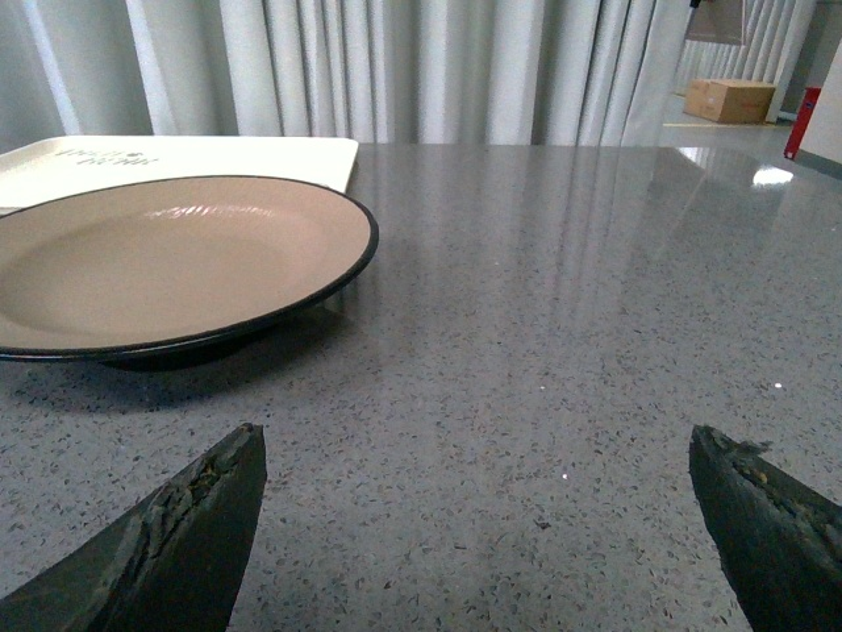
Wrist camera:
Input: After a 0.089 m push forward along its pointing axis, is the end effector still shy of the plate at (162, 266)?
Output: Yes.
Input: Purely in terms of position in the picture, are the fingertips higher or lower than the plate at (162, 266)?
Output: Lower.
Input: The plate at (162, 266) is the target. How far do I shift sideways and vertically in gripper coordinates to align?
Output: 6.3 in left / 2.2 in down.
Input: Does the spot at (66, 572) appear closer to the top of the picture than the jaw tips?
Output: No.
